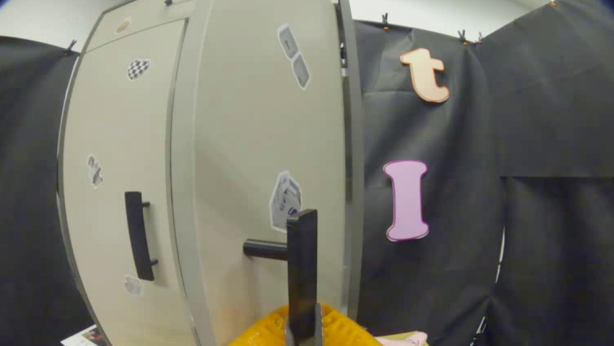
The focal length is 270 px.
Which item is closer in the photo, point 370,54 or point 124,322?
point 124,322

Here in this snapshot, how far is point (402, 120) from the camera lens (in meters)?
0.91

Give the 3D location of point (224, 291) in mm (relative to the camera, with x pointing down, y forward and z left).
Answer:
(64, 109, 40)

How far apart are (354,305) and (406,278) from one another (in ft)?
2.23

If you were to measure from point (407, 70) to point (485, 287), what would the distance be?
1.11 m

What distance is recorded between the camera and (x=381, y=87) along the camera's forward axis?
923mm

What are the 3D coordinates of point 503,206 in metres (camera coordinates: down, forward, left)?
(0.128, 0.879, -0.843)

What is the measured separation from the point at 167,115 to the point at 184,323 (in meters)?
0.39

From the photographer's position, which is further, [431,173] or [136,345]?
[431,173]

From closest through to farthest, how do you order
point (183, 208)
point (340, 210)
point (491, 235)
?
point (183, 208) < point (340, 210) < point (491, 235)

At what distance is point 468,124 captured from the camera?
2.989 feet

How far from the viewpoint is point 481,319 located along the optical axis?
0.86 m

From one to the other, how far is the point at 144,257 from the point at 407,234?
0.83m

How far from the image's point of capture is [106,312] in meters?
0.34

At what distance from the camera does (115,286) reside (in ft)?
1.10

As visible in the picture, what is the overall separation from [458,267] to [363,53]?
1.05 m

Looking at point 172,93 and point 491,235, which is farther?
point 491,235

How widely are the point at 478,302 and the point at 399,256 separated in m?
0.54

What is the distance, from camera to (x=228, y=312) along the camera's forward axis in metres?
0.11

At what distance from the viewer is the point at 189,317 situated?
34.4 cm

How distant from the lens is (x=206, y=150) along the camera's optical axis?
109mm

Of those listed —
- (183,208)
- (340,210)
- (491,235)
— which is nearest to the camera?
(183,208)

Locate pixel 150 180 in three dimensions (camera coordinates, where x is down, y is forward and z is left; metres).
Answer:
(0.006, 0.339, 0.233)
